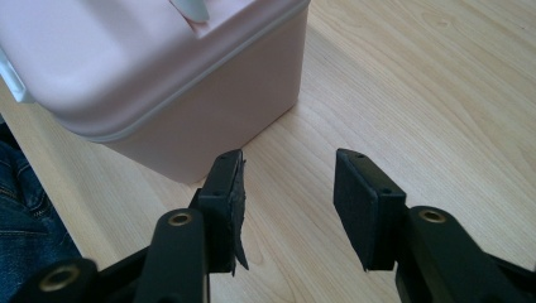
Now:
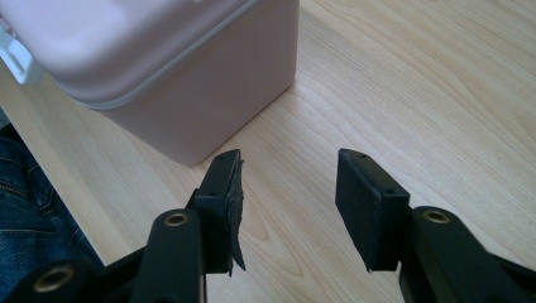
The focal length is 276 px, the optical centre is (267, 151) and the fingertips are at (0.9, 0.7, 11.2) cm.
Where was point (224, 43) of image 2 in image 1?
[227, 74]
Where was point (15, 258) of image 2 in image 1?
[5, 259]
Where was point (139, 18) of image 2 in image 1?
[140, 55]
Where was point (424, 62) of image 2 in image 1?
[429, 88]
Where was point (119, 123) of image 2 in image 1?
[120, 151]
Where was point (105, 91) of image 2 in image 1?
[106, 125]
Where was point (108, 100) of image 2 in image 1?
[109, 133]
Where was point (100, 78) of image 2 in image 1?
[99, 115]
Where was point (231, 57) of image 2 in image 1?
[234, 85]
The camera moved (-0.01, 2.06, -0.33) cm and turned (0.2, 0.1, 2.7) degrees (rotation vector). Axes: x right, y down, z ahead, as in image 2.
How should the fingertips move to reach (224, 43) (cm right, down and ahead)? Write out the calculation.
Same point in image 1: (227, 74)
Lens distortion: small
With the camera's turn undone = (227, 74) rotated by (-0.2, -0.1, -2.7) degrees = (223, 77)
Shift in y = 77 − 43 = 34 px
Pixels from centre = 77 − 151 = -74 px
Depth = (focal length × move down − pixels from centre × move ahead) / shift = (276 × 2.06 − (-74) × (-0.33)) / 34 = (568.56 − 24.42) / 34 = 544.14 / 34 = 16.0 cm
Right of the camera = (x − centre x) × depth / focal length = (224 − 267) × 16.0 / 276 = -2.5 cm
Down from the camera = (y − centre y) × depth / focal length = (43 − 151) × 16.0 / 276 = -6.3 cm
Offset = (right, down, depth) − fingertips = (-2.5, -6.3, 16.0) − (0.9, 0.7, 11.2) = (-3.4, -7.0, 4.8) cm
Between the fingers? no
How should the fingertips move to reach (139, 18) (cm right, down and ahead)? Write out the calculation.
Same point in image 1: (140, 55)
Lens distortion: small
With the camera's turn undone = (140, 55) rotated by (-0.2, -0.1, -2.7) degrees = (135, 62)
Shift in y = 62 − 18 = 44 px
Pixels from centre = 62 − 151 = -89 px
Depth = (focal length × move down − pixels from centre × move ahead) / shift = (276 × 2.06 − (-89) × (-0.33)) / 44 = (568.56 − 29.37) / 44 = 539.19 / 44 = 12.3 cm
Right of the camera = (x − centre x) × depth / focal length = (139 − 267) × 12.3 / 276 = -5.7 cm
Down from the camera = (y − centre y) × depth / focal length = (18 − 151) × 12.3 / 276 = -5.9 cm
Offset = (right, down, depth) − fingertips = (-5.7, -5.9, 12.3) − (0.9, 0.7, 11.2) = (-6.6, -6.6, 1.1) cm
Between the fingers? no
